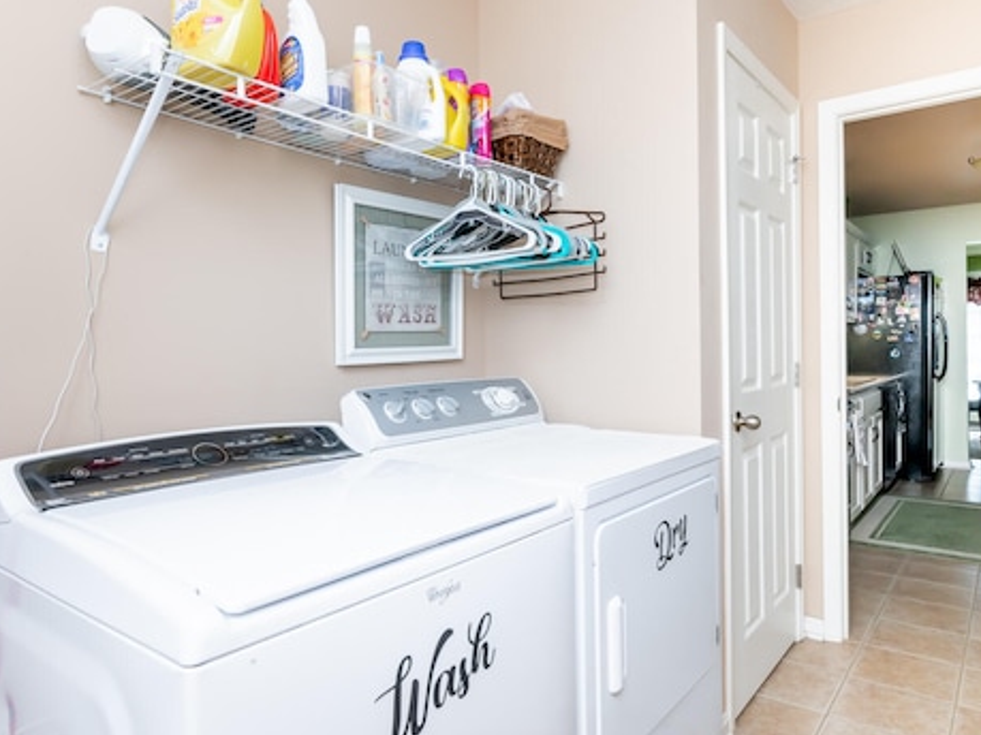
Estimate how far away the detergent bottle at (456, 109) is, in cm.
164.6
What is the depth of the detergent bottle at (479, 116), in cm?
173.4
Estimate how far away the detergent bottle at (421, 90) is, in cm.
157.3
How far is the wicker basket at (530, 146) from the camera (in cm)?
183.9
